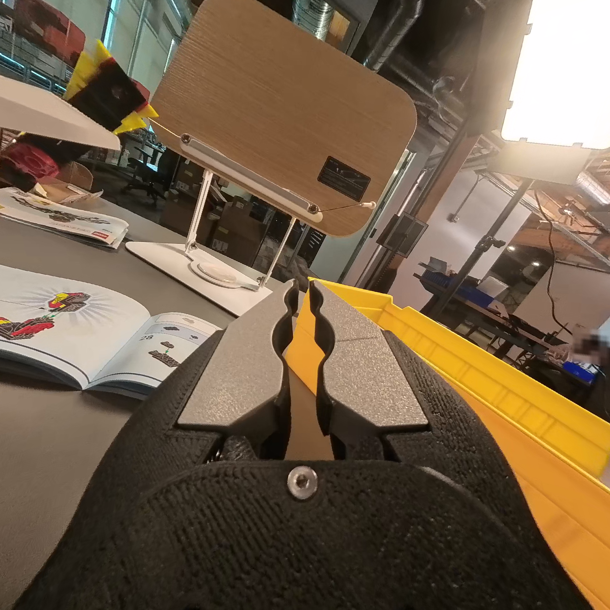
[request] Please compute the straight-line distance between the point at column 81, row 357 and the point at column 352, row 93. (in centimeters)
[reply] 44.7 cm
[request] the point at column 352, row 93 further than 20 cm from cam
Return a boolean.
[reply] true
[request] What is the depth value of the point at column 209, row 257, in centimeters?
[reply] 48.4 cm
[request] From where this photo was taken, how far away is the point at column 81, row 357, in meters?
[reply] 0.165 m
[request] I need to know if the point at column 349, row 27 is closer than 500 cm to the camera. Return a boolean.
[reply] true
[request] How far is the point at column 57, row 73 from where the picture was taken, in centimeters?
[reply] 256.9 cm
